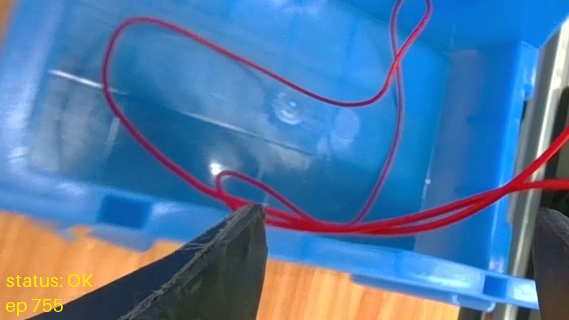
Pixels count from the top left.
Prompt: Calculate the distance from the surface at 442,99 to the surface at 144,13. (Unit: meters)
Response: 0.172 m

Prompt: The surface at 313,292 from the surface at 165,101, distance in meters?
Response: 0.118 m

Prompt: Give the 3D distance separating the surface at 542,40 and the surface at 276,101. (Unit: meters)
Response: 0.143 m

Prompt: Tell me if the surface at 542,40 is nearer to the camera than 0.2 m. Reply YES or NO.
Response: NO

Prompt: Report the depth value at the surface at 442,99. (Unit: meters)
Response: 0.353 m

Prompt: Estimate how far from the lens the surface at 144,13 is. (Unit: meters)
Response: 0.278 m

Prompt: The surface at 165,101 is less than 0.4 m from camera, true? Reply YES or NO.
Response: YES

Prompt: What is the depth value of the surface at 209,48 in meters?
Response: 0.290 m

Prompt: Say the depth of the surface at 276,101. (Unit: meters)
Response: 0.304 m

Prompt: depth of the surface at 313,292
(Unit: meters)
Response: 0.313 m

